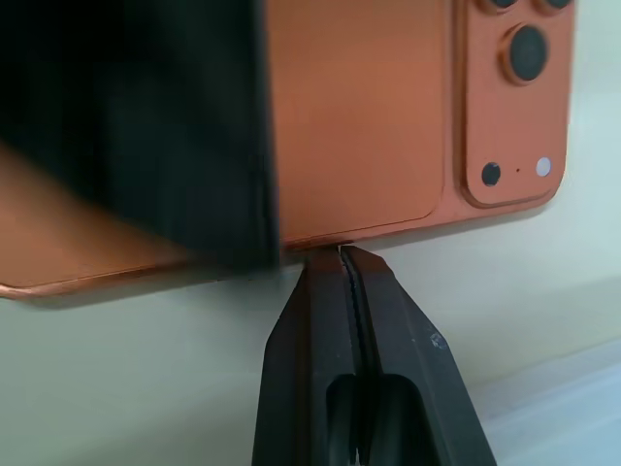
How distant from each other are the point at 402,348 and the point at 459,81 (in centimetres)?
7.7

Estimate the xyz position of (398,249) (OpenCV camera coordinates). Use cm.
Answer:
(2.8, 0.5, 11.4)

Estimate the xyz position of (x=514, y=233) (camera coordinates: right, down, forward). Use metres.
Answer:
(0.068, 0.000, 0.124)

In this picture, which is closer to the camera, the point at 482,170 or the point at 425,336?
the point at 425,336

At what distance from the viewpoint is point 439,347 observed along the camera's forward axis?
62 mm

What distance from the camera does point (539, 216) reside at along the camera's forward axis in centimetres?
12.7

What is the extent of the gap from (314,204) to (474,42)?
0.063 meters

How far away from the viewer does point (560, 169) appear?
0.120 meters

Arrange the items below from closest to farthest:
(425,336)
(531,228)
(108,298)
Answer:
(425,336) < (108,298) < (531,228)

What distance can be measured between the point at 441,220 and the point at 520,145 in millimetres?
35

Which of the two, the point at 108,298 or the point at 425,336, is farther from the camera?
the point at 108,298

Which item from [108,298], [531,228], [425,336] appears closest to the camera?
[425,336]

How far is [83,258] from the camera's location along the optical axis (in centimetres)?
7.5

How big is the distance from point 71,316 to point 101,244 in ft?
0.074

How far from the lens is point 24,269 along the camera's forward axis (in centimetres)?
7.3

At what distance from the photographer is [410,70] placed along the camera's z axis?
9.6 centimetres

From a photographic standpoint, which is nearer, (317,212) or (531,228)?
(317,212)

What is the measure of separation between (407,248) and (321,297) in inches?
2.10

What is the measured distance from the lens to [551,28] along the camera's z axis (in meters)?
0.111

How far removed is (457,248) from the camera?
0.119 m

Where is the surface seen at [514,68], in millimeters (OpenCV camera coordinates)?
(58, -46, 106)

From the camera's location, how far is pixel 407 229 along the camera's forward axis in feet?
0.329

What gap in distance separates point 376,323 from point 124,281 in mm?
51
